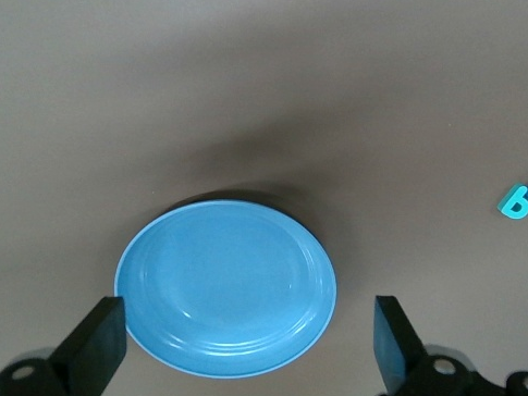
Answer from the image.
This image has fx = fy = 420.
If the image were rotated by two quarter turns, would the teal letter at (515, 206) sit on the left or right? left
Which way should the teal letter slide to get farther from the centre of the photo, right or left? right
